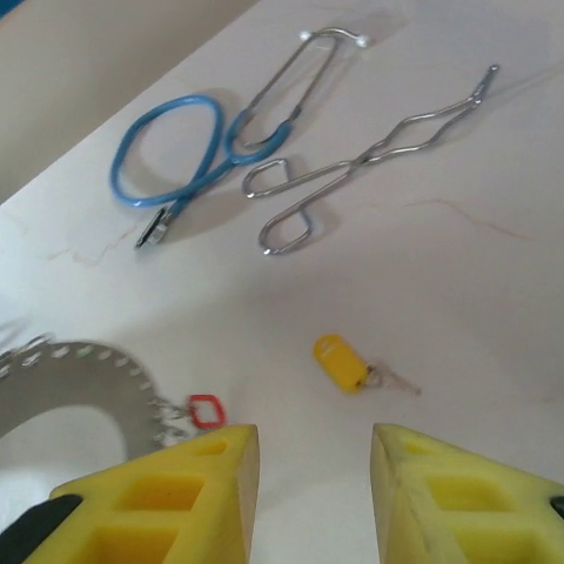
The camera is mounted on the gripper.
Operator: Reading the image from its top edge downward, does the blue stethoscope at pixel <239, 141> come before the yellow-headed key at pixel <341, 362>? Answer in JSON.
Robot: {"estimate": "yes"}
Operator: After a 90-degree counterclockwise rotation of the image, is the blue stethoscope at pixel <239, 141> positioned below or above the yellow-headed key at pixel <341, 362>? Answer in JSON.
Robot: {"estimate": "below"}
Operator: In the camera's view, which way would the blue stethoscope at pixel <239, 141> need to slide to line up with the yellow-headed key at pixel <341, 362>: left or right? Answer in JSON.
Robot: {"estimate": "right"}
